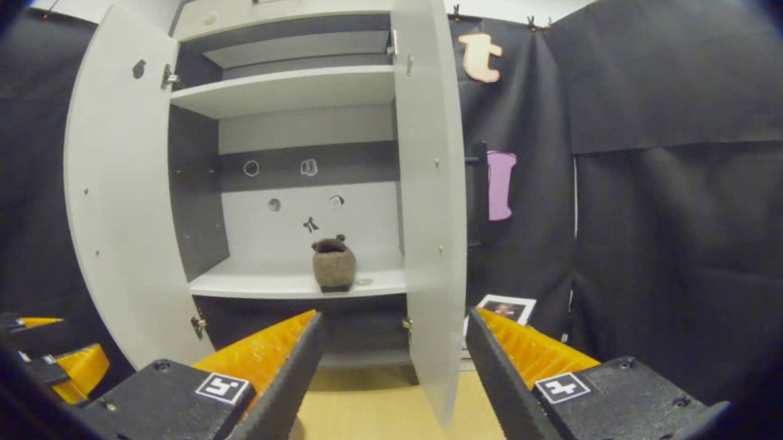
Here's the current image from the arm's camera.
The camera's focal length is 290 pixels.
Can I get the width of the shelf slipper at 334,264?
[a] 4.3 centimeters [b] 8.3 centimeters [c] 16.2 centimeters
[b] 8.3 centimeters
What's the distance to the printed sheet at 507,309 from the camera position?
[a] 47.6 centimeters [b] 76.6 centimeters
[b] 76.6 centimeters
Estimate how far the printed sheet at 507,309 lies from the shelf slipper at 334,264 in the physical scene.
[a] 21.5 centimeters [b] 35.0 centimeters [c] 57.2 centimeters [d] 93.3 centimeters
[c] 57.2 centimeters
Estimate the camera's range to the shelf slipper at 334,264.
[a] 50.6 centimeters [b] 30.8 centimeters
[a] 50.6 centimeters
